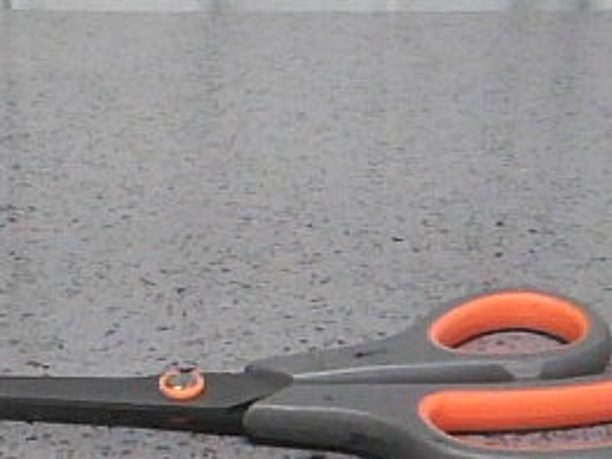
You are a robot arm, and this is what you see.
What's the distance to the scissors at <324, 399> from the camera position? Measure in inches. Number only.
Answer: 10.2
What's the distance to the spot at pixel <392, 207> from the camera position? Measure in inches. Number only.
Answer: 15.0
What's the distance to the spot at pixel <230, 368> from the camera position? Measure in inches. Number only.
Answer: 11.4
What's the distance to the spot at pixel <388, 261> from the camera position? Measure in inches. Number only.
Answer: 13.6
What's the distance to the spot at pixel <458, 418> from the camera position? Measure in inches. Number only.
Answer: 10.3
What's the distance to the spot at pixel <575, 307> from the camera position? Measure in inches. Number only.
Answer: 11.8
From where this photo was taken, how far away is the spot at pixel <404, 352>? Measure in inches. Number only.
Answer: 10.9
